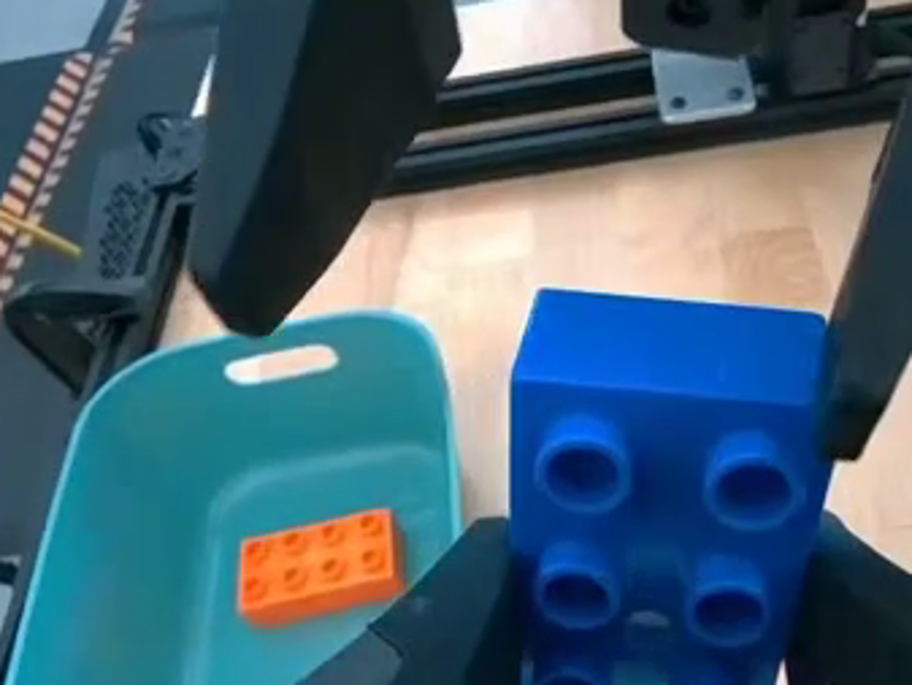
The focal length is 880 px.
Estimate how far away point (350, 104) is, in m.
0.098
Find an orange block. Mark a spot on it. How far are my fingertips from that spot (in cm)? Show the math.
Where the fingertips would meet: at (653, 573), depth ≈ 11.0 cm
Orange block: at (323, 569), depth ≈ 34.3 cm
Forward = object depth - fingertip depth = 34.3 - 11.0 = 23.3 cm
Right of the fingertips ≈ -10.8 cm
Down from the fingertips ≈ 3.9 cm
Total distance = √(forward² + right² + down²) = √(23.3² + (-10.8)² + 3.9²) = 26.0 cm
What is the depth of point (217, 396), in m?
0.361
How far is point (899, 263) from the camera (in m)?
0.072
